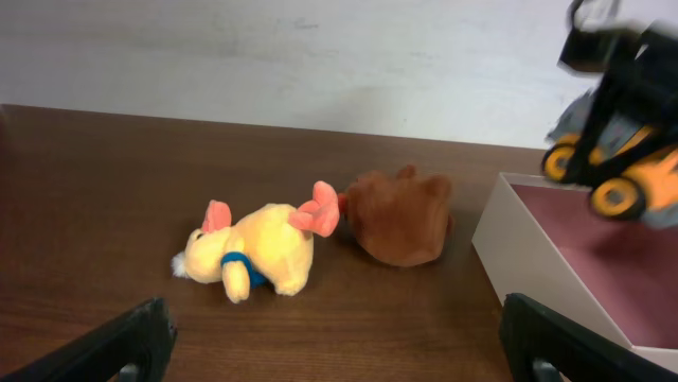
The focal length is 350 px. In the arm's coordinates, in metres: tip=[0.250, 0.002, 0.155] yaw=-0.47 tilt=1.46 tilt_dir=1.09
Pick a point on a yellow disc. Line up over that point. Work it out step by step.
Yellow disc: pixel (618, 189)
Going straight down, the gripper lands: below the picture
Error right in the picture ≈ 0.206 m
Error up in the picture ≈ 0.148 m
Picture right, in the arm's axes = (cos(yaw), sin(yaw)) = (cos(-0.47), sin(-0.47)) = (0.892, -0.453)
Picture up, in the arm's axes = (-sin(yaw), cos(yaw)) = (0.453, 0.892)
Move = error right * picture right + error up * picture up = 0.206 * (0.892, -0.453) + 0.148 * (0.453, 0.892) = (0.251, 0.039) m
Goal = tip + move = (0.250, 0.002) + (0.251, 0.039) = (0.501, 0.041) m
Length of the move = sqrt(0.251^2 + 0.039^2) = 0.254 m
Lined up before the move (within 0.02 m)? 0.254 >= 0.02, so no
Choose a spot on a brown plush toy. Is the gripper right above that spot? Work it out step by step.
Brown plush toy: pixel (394, 208)
Going straight down, the gripper lands: below the picture
Error right in the picture ≈ 0.062 m
Error up in the picture ≈ 0.207 m
Picture right, in the arm's axes = (cos(yaw), sin(yaw)) = (cos(-0.47), sin(-0.47)) = (0.892, -0.453)
Picture up, in the arm's axes = (-sin(yaw), cos(yaw)) = (0.453, 0.892)
Move = error right * picture right + error up * picture up = 0.062 * (0.892, -0.453) + 0.207 * (0.453, 0.892) = (0.149, 0.157) m
Goal = tip + move = (0.250, 0.002) + (0.149, 0.157) = (0.399, 0.159) m
Length of the move = sqrt(0.149^2 + 0.157^2) = 0.216 m
Lined up (within 0.02 m)? 0.216 >= 0.02, so no
